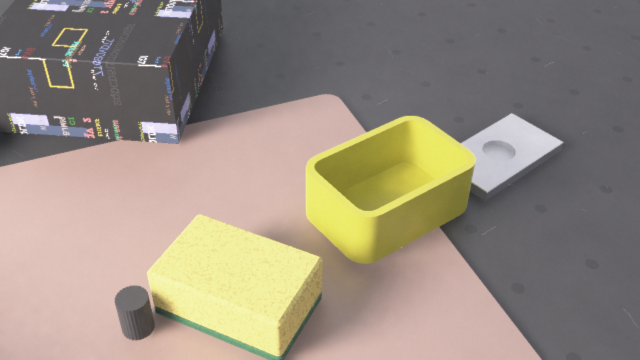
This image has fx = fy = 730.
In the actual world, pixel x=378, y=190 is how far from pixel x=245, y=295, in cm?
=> 15.7 cm
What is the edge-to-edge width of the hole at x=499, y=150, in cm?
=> 2.5 cm
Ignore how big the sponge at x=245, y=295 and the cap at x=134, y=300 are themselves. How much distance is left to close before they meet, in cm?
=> 0.4 cm
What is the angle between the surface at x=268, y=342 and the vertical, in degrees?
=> 0°
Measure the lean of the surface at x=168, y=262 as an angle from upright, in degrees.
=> 90°
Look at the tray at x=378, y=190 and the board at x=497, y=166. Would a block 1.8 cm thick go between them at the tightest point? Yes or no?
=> No
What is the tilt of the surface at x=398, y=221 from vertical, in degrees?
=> 0°
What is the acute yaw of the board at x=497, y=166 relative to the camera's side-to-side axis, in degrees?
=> 41°
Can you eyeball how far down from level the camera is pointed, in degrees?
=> 41°
